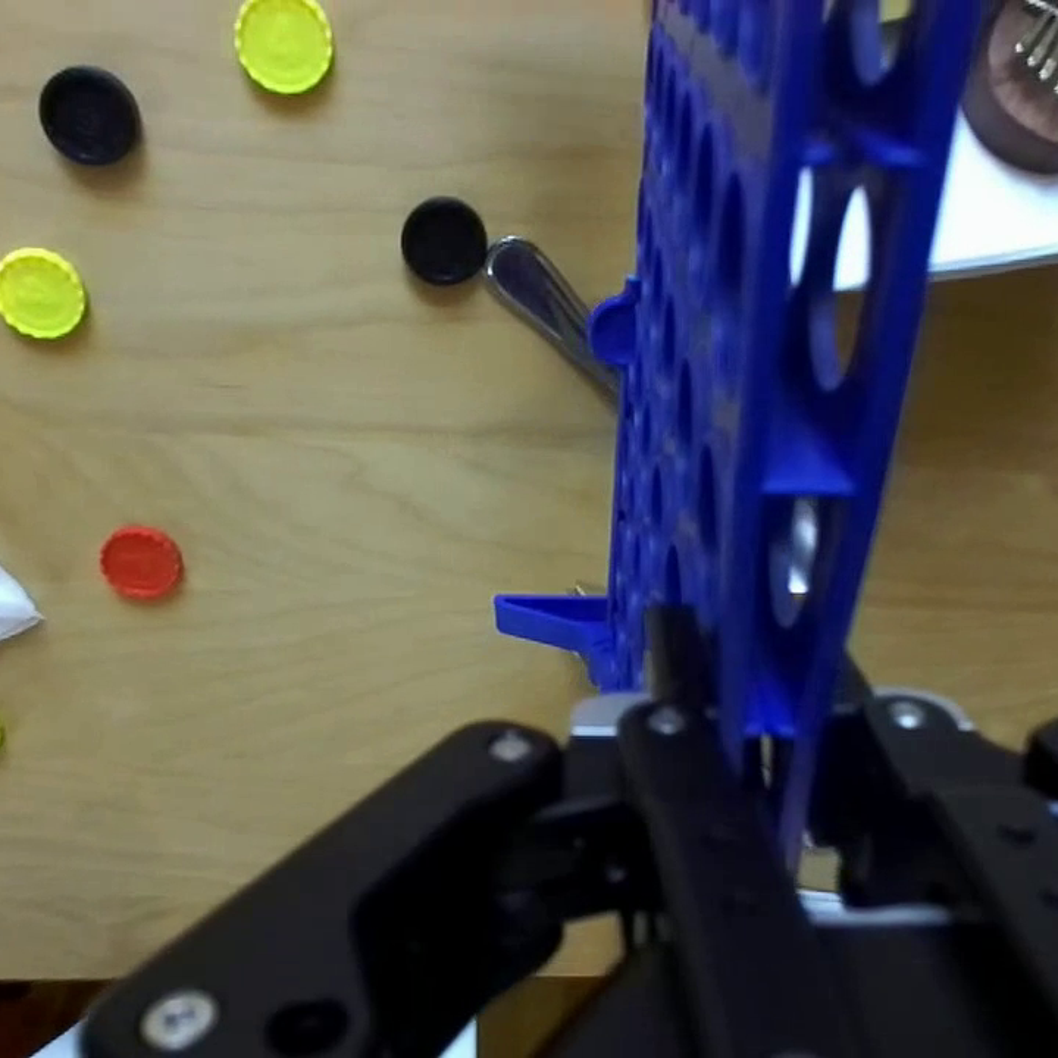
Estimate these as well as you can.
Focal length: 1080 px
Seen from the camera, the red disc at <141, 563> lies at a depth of 44.6 centimeters.
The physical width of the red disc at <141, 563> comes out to 3.5 centimeters.
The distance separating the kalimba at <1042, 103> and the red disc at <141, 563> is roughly 36.7 centimeters.
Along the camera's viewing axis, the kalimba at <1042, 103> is 32.6 centimeters out.
